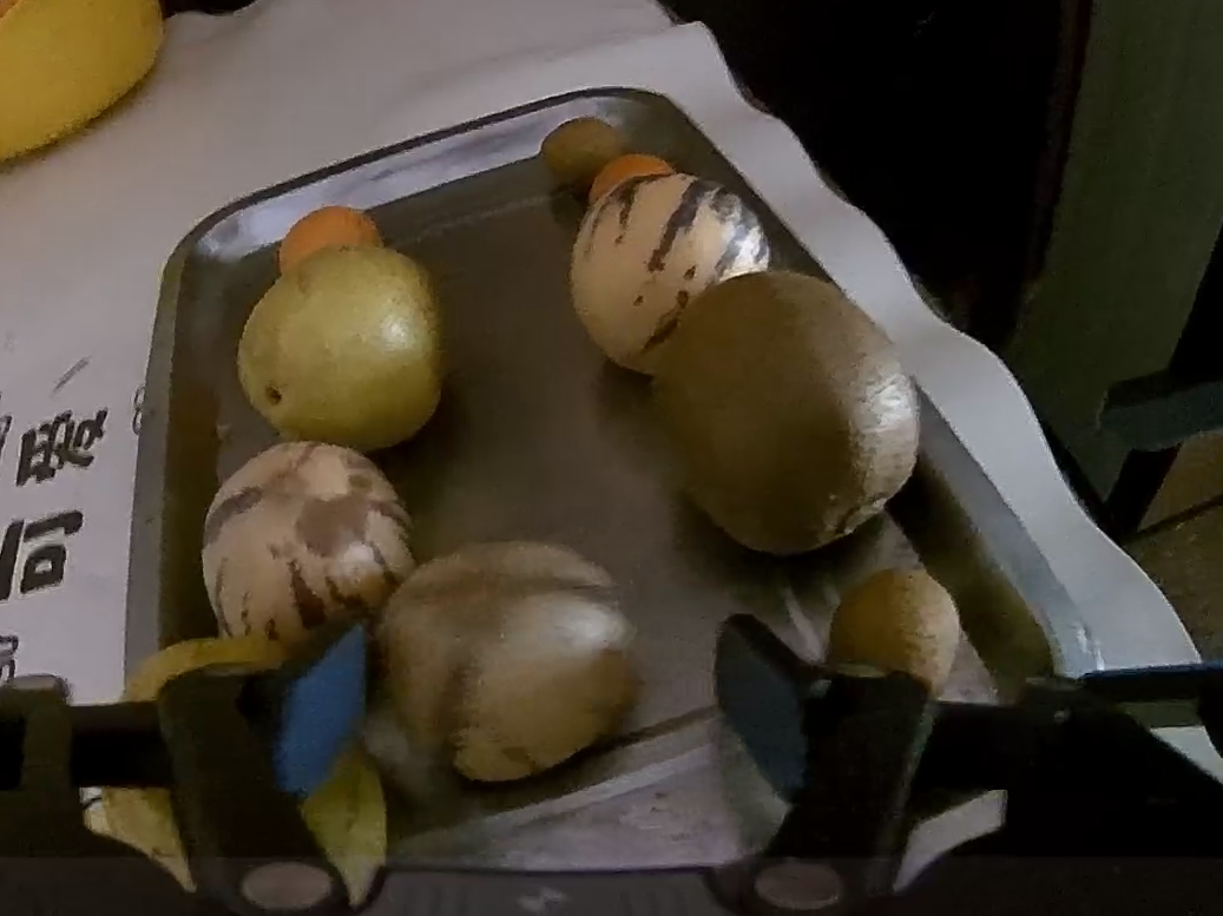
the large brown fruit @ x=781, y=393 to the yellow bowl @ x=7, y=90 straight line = 450 millimetres.
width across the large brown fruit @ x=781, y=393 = 53 millimetres.
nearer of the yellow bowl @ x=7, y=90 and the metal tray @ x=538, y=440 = The metal tray.
